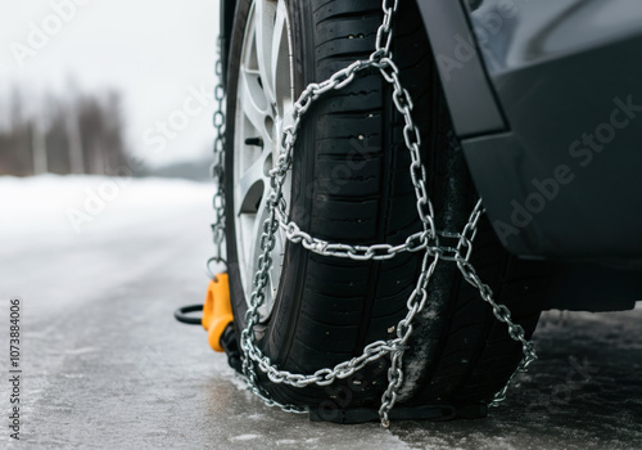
The point at x=371, y=340 and the wheel spoke at x=256, y=104: which is further from the camera?
Options: the point at x=371, y=340 | the wheel spoke at x=256, y=104
the wheel spoke at x=256, y=104
what's the real distance the wheel spoke at x=256, y=104 to the yellow plastic piece at x=217, y=310
Options: 19.0 cm | 12.7 cm | 28.3 cm | 8.5 cm
28.3 cm
Give an estimate of the distance between the point at x=311, y=329 and the point at x=371, y=340.
Options: 6.3 cm | 3.8 cm
6.3 cm
Could you estimate how far the yellow plastic piece is from the camera?
Options: 92.3 cm | 149.2 cm
149.2 cm
